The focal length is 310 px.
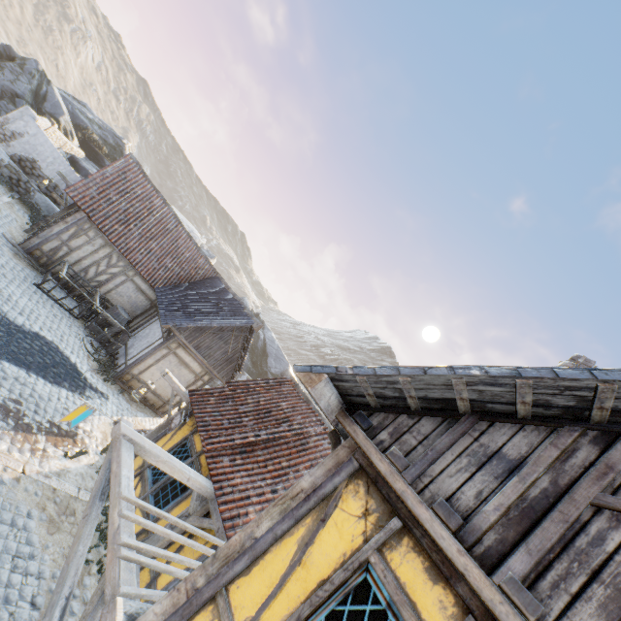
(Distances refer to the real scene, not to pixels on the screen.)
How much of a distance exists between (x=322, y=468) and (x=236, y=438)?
5.52 m

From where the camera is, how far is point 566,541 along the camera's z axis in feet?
7.18

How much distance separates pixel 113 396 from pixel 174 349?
2.74 metres

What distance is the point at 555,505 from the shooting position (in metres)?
2.35

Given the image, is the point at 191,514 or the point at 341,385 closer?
the point at 341,385

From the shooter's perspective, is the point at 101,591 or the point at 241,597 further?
the point at 101,591

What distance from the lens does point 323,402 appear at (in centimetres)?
344

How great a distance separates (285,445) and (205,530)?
9.07 ft

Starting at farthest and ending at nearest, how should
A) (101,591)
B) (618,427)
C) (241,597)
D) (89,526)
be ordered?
(89,526), (101,591), (241,597), (618,427)

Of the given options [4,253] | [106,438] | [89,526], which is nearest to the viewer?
[89,526]

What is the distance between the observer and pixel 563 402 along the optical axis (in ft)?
8.36

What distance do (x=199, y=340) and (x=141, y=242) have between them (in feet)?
20.0

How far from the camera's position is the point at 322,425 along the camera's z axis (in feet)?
32.2

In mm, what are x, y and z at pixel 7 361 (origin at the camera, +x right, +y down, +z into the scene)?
(-8148, 1369, 8344)

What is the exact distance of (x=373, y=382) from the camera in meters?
3.20

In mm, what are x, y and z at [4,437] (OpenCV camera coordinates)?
(-6755, 2794, 6852)

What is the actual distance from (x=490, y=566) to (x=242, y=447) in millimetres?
7170

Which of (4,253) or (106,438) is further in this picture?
(4,253)

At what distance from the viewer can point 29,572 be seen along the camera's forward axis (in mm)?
5578

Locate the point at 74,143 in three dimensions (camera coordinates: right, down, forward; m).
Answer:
(-19.49, -13.81, 25.61)

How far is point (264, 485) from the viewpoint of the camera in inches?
295

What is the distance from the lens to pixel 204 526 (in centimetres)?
659

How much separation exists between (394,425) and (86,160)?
3573 cm
